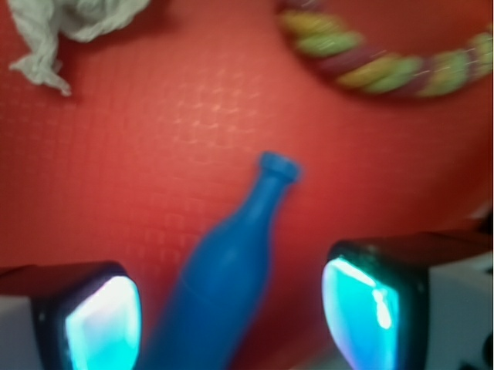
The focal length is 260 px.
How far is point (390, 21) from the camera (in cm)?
11.9
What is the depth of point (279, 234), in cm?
11.9
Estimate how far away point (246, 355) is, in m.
0.12
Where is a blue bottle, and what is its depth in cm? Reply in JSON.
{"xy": [217, 294], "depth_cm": 8.5}
